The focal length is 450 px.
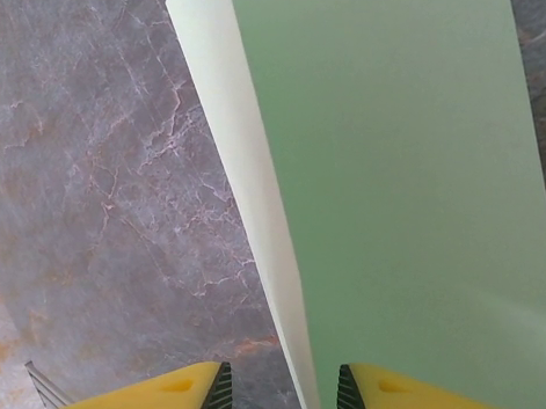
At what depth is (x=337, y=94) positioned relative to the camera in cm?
11.0

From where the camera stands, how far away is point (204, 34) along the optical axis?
0.135 m

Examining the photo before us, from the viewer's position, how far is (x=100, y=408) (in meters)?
0.069

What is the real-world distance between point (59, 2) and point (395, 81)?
0.521 ft

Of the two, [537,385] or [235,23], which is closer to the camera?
[537,385]

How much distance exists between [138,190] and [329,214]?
10.9 centimetres

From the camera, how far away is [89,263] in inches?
11.45

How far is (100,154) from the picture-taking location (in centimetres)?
21.8

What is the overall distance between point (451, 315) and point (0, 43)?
0.884ft

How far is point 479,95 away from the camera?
0.285 feet

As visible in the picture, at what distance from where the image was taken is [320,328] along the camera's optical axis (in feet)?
0.490

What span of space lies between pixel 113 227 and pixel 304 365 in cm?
13.1

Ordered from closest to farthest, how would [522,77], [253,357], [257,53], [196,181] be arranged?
[522,77]
[257,53]
[196,181]
[253,357]

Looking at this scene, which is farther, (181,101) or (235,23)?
(181,101)

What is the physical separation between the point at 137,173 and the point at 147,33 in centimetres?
6.4

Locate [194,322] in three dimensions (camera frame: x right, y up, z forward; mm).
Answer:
(-37, -56, 215)

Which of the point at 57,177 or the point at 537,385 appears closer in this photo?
the point at 537,385

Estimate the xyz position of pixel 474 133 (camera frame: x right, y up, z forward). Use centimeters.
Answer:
(4.1, 1.4, 9.0)

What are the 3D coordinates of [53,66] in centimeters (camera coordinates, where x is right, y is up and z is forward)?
(-10.4, 6.5, 21.7)

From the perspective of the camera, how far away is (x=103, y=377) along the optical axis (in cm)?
38.0

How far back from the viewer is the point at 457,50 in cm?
8.7

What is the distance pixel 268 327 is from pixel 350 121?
9.4cm

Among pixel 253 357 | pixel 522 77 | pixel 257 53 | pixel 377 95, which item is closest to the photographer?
pixel 522 77
